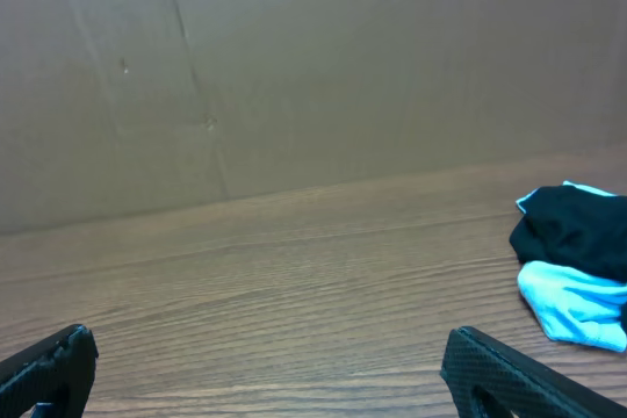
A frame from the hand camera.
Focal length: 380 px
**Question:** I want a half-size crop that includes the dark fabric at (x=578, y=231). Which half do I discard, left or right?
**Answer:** Left

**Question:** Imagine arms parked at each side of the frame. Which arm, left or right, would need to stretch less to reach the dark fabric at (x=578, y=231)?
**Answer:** Right

